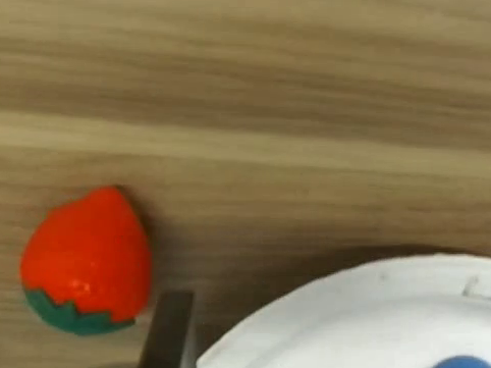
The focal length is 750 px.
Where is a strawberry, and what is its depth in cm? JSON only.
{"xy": [89, 257], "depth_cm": 23.6}
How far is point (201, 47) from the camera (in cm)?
25.0
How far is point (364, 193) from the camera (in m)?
0.275
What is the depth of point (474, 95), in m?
0.263
